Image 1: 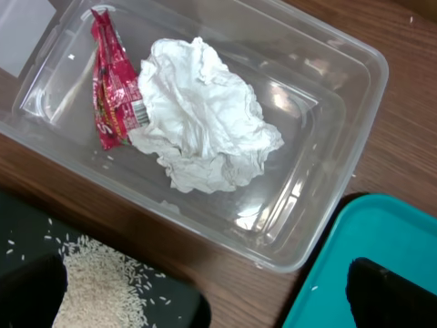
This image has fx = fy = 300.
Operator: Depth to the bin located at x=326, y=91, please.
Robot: about 32.9 cm
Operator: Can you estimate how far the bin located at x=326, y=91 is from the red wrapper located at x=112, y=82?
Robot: about 22.9 cm
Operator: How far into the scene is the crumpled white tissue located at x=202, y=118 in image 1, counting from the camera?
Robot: about 29.0 cm
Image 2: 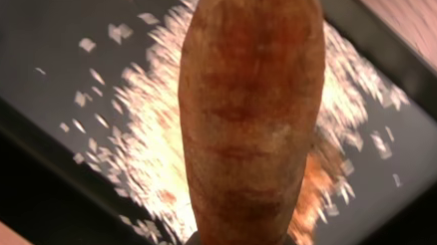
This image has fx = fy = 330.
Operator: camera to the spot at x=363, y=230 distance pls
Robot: about 17.9 cm
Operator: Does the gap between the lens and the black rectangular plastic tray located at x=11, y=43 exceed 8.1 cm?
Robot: yes
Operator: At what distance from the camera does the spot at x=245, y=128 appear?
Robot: about 6.5 cm
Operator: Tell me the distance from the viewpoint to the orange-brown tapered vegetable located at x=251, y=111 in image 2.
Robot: about 6.4 cm
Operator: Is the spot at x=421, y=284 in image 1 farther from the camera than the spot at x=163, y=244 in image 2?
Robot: yes
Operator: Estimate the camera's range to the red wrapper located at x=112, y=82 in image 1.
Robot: about 29.7 cm
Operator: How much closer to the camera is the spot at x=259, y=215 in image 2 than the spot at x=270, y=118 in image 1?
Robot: 25.5 cm
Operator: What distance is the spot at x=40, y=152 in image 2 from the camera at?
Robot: about 20.4 cm
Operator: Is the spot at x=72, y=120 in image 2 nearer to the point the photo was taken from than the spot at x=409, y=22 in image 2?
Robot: no
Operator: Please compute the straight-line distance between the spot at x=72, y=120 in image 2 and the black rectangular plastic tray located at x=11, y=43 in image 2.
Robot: about 5.3 cm
